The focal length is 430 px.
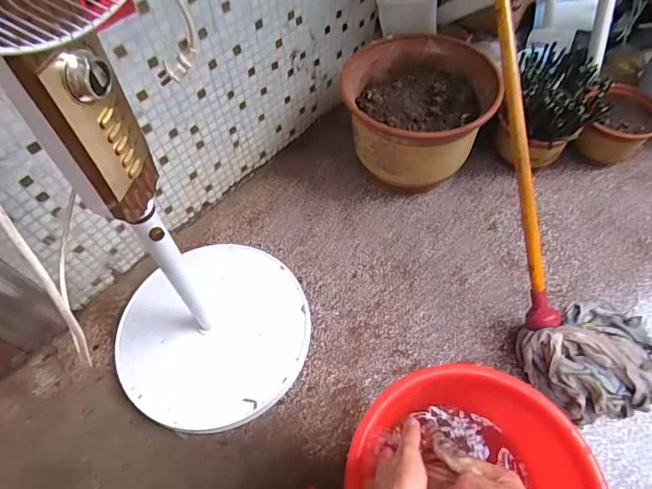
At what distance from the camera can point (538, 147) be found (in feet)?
3.160

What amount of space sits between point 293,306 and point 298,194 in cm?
32.1

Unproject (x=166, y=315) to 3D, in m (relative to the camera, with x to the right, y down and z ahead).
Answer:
(-0.324, 0.145, 0.867)

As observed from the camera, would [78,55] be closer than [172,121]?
Yes

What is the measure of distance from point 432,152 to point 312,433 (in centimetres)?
60.8

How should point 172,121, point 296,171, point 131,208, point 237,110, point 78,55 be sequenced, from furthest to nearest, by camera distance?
1. point 296,171
2. point 237,110
3. point 172,121
4. point 131,208
5. point 78,55

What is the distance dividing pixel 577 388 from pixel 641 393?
0.103 m

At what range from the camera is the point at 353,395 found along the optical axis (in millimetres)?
822

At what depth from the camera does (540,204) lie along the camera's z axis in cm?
102.3

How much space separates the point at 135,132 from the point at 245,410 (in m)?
0.540

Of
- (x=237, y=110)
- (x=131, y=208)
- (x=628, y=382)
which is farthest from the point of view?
(x=237, y=110)

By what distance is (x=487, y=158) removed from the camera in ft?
3.588

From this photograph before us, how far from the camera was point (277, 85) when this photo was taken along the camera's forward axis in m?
0.994

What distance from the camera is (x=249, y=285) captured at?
913 mm

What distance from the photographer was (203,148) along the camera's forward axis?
3.082 ft

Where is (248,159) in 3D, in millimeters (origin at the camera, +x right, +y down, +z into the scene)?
(-197, -214, 1079)

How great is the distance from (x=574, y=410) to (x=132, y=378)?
814 mm

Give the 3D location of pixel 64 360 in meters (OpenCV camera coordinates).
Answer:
(-0.545, 0.241, 0.890)

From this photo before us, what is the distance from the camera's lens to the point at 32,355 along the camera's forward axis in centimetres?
89.3

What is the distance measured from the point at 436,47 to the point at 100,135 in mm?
833

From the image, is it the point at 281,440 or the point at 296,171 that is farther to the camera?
the point at 296,171

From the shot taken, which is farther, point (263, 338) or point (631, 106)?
point (631, 106)

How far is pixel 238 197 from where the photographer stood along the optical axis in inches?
42.76
